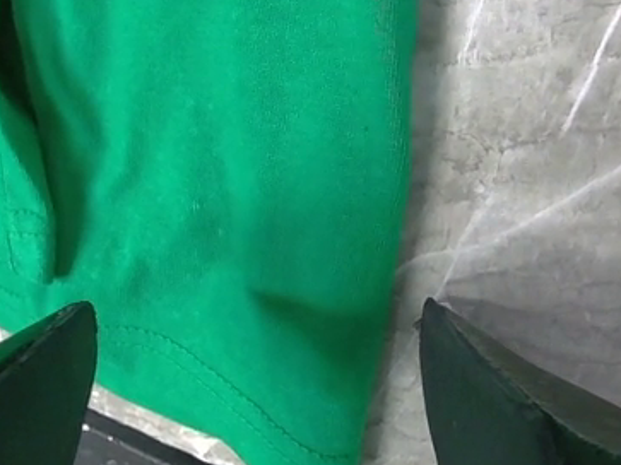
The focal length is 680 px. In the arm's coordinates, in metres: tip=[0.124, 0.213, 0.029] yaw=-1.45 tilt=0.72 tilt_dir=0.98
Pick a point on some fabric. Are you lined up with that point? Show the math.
Fabric: pixel (103, 62)
Spot straight below the gripper: (289, 294)
Offset right in the image ≈ -0.052 m
Offset up in the image ≈ 0.050 m
Image right, in the arm's axes = (cos(yaw), sin(yaw)) = (cos(-1.45), sin(-1.45)) = (0.121, -0.993)
Image up, in the arm's axes = (-sin(yaw), cos(yaw)) = (0.993, 0.121)
Move = offset right × image right + offset up × image up = -0.052 × (0.121, -0.993) + 0.050 × (0.993, 0.121) = (0.043, 0.058) m
New position = tip + move = (0.124, 0.213) + (0.043, 0.058) = (0.167, 0.271) m
Length of the move = √(0.043² + 0.058²) = 0.072 m
Lined up (within 0.02 m)? 0.072 ≥ 0.02, so no
